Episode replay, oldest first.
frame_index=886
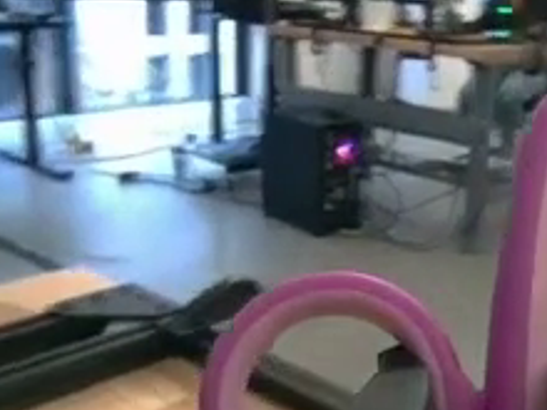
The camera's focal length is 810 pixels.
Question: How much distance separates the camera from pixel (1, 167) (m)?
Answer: 4.24 meters

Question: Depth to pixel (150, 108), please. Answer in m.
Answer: 4.93 meters

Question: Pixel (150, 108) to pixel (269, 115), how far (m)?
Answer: 1.54 meters

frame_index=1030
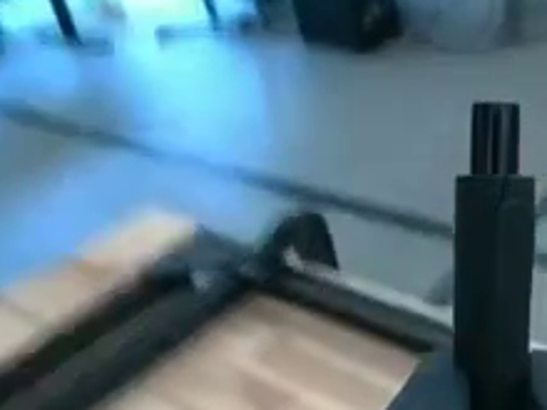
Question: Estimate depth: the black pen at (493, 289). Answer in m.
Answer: 0.10 meters

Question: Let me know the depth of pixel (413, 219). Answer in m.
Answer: 2.14 meters

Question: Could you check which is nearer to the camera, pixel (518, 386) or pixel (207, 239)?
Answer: pixel (518, 386)

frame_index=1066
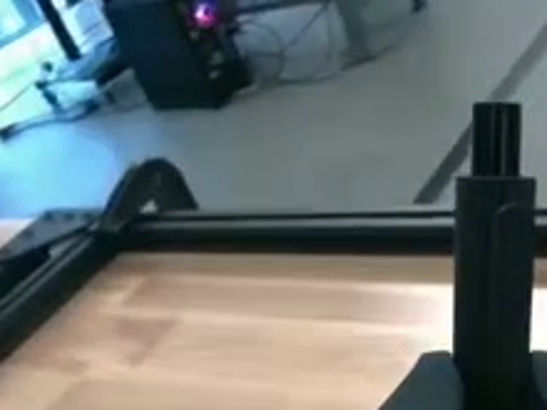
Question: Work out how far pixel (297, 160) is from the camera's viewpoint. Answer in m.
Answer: 2.66 meters

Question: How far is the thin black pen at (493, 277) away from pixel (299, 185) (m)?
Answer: 2.39 meters

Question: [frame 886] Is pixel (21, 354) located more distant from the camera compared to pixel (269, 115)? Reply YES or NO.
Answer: NO

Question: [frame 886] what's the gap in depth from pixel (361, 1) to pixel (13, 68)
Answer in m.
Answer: 0.80 meters

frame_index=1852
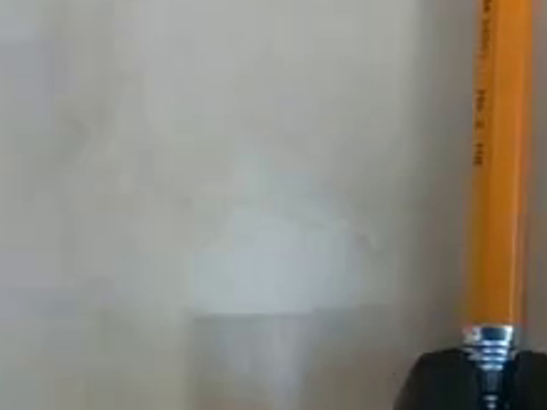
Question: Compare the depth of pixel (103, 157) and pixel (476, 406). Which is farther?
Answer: pixel (103, 157)

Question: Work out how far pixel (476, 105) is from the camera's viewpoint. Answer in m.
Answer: 0.10 meters

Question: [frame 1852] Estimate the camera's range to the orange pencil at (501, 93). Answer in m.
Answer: 0.10 meters

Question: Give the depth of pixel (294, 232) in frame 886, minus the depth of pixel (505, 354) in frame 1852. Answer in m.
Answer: 3.30 meters

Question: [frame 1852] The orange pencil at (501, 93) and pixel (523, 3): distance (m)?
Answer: 0.01 meters

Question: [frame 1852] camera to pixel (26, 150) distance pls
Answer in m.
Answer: 0.12 meters

